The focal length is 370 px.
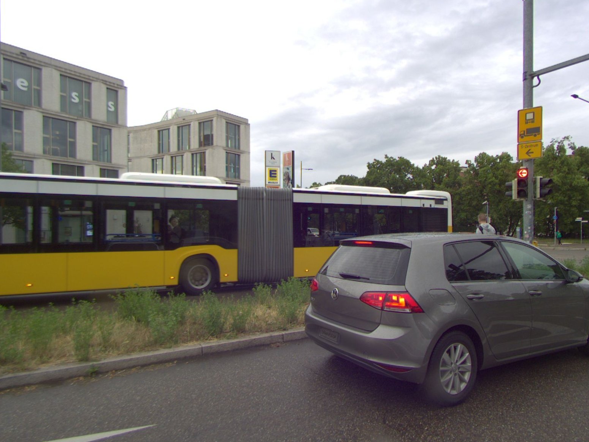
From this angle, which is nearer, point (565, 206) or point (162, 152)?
point (565, 206)

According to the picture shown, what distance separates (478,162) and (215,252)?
66.0 m

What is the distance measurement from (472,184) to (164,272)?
2264 inches

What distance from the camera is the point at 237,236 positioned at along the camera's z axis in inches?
486

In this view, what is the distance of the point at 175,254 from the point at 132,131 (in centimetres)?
5461

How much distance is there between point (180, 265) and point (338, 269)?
22.3 ft

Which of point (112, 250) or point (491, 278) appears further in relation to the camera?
point (112, 250)

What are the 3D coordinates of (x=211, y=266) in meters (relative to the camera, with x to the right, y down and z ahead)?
(-2.24, 1.19, 10.25)

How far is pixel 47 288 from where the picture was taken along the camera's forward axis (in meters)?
8.33

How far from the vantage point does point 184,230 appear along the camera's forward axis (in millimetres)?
11211

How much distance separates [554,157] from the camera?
48087mm

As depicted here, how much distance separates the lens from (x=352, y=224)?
12915 millimetres

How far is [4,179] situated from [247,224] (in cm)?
547

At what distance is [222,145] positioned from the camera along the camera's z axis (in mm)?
50246

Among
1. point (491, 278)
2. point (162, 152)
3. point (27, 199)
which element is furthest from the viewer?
point (162, 152)

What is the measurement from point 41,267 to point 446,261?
8597mm

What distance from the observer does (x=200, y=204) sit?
12.1m

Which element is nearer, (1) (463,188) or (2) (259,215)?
(2) (259,215)

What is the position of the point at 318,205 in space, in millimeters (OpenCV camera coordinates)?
(749, -464, 11420)

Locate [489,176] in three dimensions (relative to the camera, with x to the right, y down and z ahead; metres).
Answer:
(28.34, -6.25, 54.06)

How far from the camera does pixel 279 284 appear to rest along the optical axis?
7.84 meters

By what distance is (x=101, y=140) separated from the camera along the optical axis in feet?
134

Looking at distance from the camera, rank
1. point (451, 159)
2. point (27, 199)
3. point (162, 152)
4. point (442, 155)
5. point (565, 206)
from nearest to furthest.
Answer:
point (27, 199) → point (565, 206) → point (162, 152) → point (451, 159) → point (442, 155)
